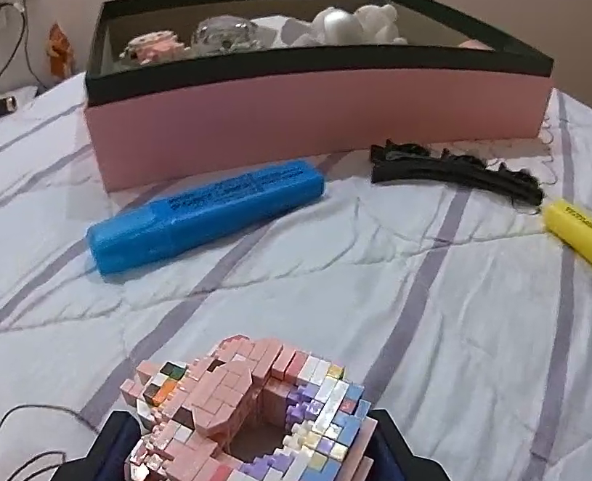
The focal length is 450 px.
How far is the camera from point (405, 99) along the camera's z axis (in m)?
0.23

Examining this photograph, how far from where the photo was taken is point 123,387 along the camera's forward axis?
0.360ft

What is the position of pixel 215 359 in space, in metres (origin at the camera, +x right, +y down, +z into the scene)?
(-0.020, 0.029, 0.107)

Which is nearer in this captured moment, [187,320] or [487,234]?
[187,320]

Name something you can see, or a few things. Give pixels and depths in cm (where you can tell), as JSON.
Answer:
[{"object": "pink block model", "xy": [248, 450]}, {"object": "pink box", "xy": [328, 114], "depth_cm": 22.4}, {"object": "blue highlighter", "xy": [204, 214], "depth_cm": 17.2}]

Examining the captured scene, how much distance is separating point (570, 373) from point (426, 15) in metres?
0.34

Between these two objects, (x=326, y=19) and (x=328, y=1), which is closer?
(x=326, y=19)

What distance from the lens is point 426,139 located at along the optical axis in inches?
9.98

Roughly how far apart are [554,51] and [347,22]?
1.98m

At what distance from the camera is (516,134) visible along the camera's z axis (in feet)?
0.89

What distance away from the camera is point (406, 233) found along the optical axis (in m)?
0.19

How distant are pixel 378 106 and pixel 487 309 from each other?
124 millimetres

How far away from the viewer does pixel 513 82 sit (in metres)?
0.25

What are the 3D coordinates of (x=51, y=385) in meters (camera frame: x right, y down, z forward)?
(-0.077, 0.044, 0.121)

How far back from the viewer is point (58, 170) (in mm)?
221

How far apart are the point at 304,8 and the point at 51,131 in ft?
0.88

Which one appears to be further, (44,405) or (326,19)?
(326,19)

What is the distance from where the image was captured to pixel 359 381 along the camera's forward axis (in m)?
0.13
